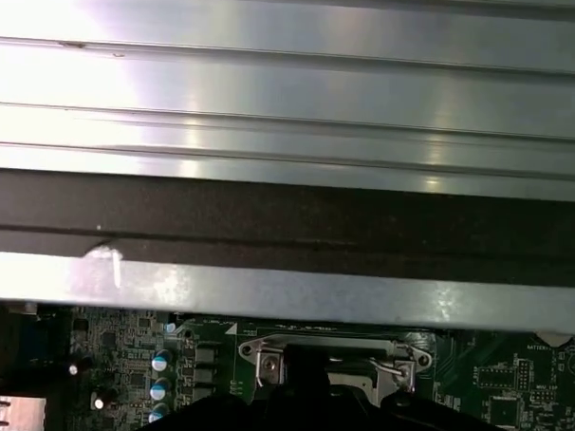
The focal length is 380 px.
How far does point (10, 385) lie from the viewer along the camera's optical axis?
176mm

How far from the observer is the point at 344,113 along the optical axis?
22.3 cm

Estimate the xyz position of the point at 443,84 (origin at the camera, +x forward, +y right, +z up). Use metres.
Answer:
(0.222, 0.092, 0.078)

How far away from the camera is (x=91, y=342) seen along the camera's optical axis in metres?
0.198

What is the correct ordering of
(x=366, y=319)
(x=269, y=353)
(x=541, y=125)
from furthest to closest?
(x=541, y=125), (x=269, y=353), (x=366, y=319)

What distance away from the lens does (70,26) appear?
0.722 feet

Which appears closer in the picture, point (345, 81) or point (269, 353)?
point (269, 353)

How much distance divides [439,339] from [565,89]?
162 millimetres

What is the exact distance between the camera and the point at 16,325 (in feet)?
0.597

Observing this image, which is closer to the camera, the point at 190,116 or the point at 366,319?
the point at 366,319

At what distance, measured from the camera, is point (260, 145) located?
0.225m

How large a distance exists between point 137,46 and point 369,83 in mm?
139

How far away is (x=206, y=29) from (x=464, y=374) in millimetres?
243

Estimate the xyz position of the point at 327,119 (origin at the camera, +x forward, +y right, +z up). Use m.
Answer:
(0.224, 0.024, 0.057)

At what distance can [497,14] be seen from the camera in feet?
0.725

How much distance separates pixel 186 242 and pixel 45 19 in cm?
24.4

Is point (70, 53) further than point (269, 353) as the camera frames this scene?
Yes

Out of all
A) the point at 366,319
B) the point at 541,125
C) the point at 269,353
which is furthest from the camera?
the point at 541,125

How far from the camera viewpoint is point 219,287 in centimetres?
5.2

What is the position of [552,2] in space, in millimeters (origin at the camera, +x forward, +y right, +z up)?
(219, 153, 123)

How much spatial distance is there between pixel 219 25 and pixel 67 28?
0.296 ft

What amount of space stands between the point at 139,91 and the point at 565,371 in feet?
0.940

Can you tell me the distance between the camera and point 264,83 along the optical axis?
0.223 m
